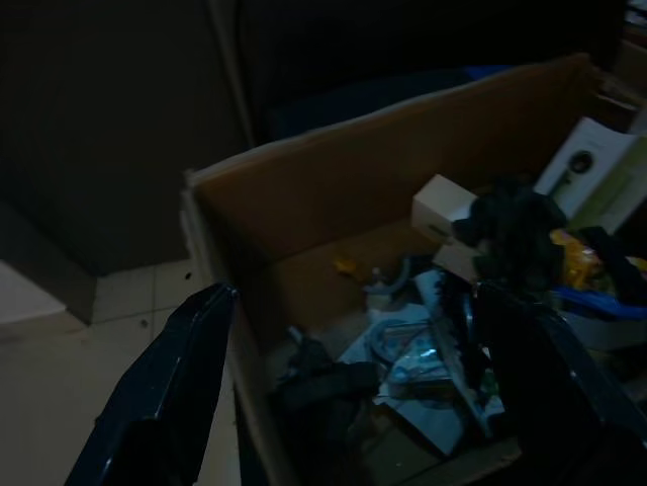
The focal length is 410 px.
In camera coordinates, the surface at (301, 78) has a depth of 45.6 centimetres.
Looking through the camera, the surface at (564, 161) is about 46.5 centimetres away.
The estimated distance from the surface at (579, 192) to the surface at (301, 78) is 33.1 centimetres.
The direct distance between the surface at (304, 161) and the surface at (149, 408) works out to 37.1 centimetres.
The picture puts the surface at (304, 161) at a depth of 41.9 centimetres.
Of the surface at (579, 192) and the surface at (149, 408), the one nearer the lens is the surface at (149, 408).
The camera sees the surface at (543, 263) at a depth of 37.7 centimetres.
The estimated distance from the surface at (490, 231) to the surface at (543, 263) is 5.9 centimetres.
